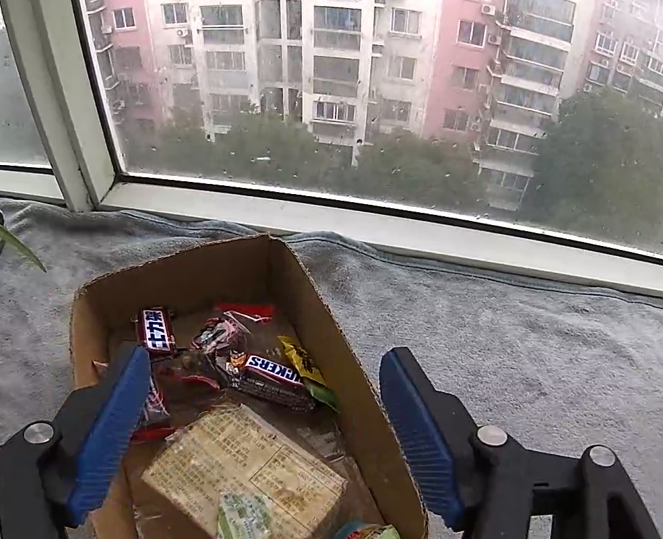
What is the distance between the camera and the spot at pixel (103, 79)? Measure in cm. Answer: 33.8
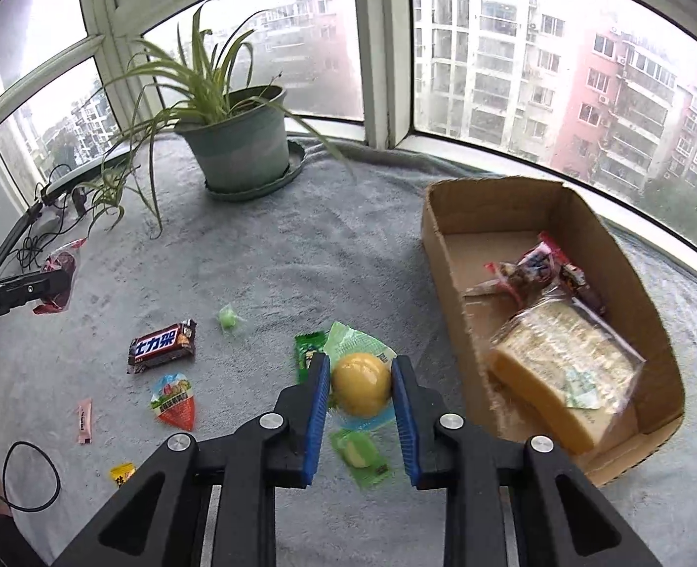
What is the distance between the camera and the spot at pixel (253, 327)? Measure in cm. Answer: 25.1
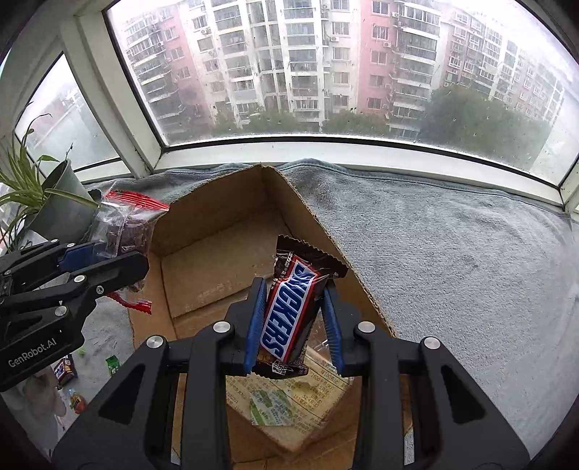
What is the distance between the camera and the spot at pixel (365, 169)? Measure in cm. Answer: 27.2
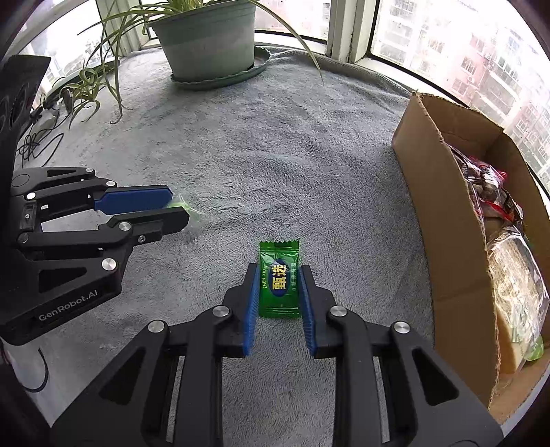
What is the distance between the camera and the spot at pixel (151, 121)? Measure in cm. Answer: 20.5
